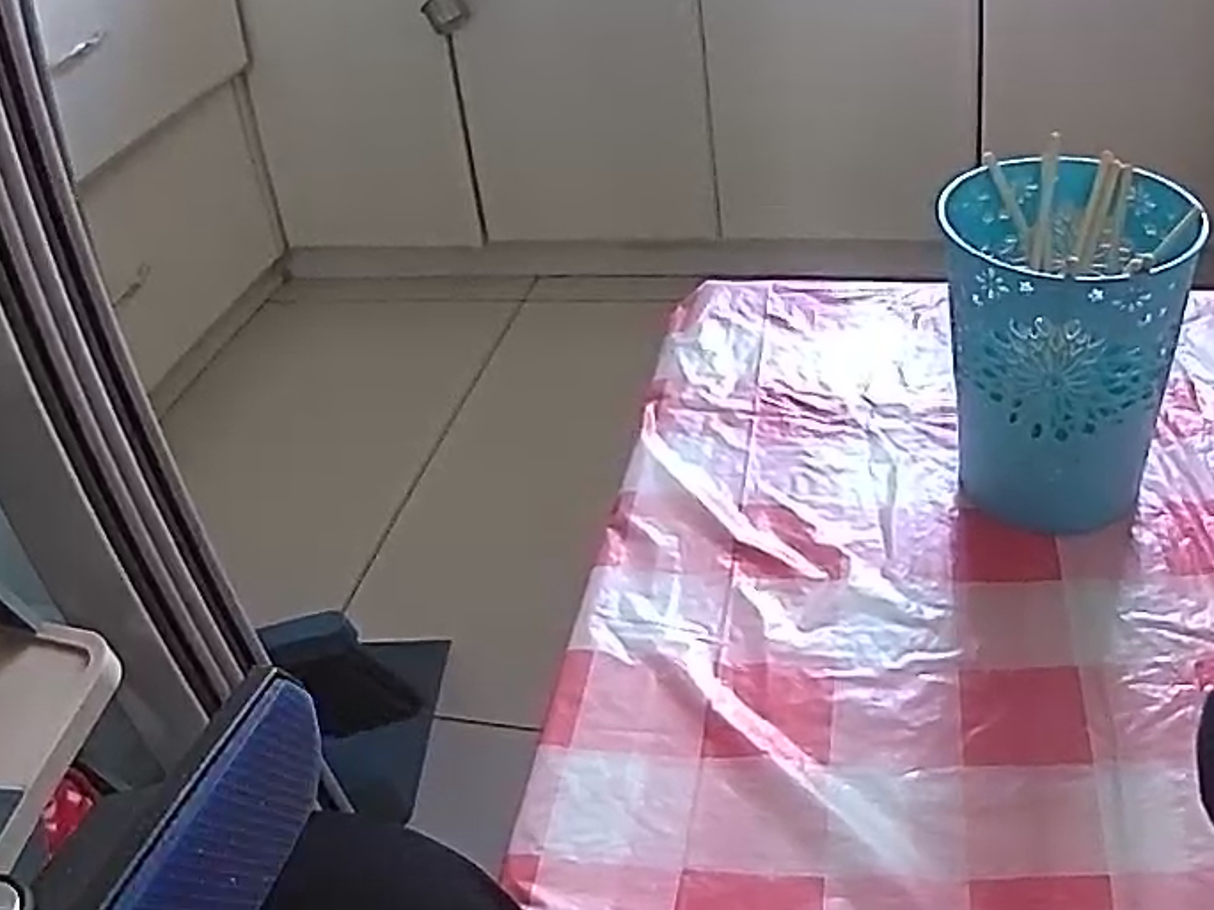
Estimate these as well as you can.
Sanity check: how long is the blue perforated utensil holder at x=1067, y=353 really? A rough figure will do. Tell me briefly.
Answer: I'd say 197 millimeters.
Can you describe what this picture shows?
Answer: It shows a table with a shiny checked covering and a blue container of thin sticks on it, with pale cabinets and a tiled floor behind.
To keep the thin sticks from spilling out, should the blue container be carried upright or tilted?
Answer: Upright
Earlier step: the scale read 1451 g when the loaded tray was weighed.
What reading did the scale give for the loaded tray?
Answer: The scale read 1451 g.
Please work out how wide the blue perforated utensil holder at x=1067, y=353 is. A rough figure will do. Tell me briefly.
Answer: 110 millimeters wide.
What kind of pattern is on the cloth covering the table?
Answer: The cloth has a checked pattern of red and white squares.
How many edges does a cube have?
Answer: Twelve edges
